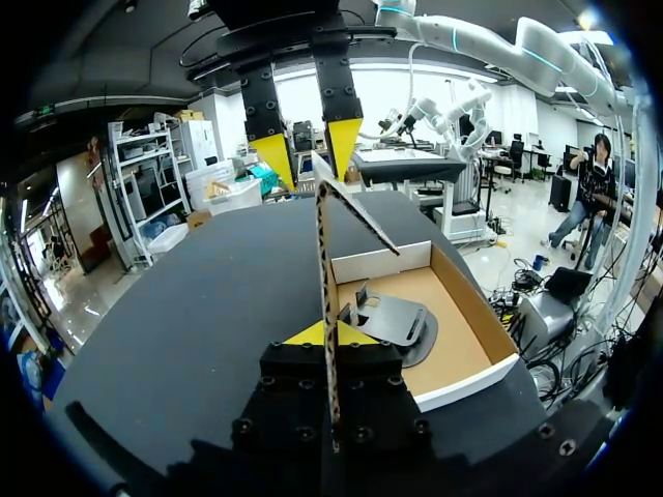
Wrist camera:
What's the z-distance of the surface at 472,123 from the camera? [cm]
121.1 cm

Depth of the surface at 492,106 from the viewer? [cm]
336.4 cm

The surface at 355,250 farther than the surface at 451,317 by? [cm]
17.2 cm

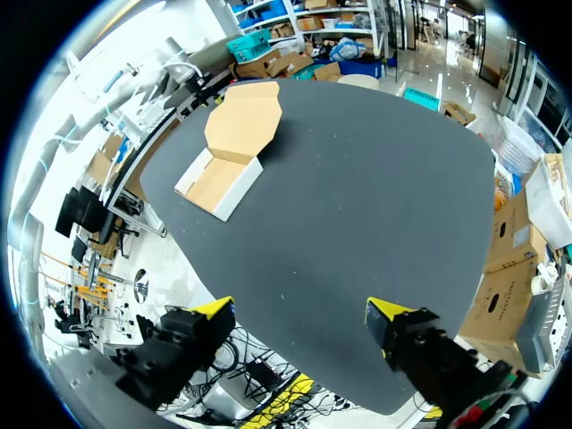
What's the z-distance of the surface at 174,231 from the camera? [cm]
40.6 cm

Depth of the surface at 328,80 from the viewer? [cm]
147.2 cm

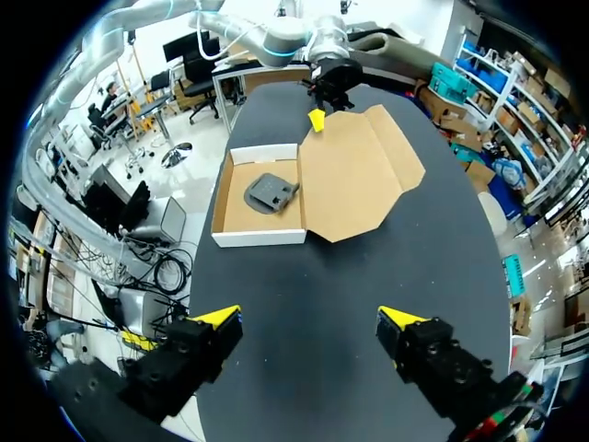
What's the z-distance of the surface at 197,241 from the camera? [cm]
99.6 cm

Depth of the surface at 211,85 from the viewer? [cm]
136.6 cm

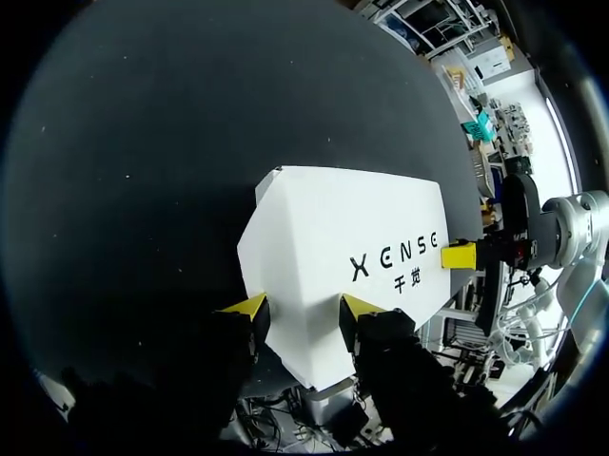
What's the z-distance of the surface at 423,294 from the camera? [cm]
16.5 cm

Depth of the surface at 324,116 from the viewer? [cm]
17.4 cm

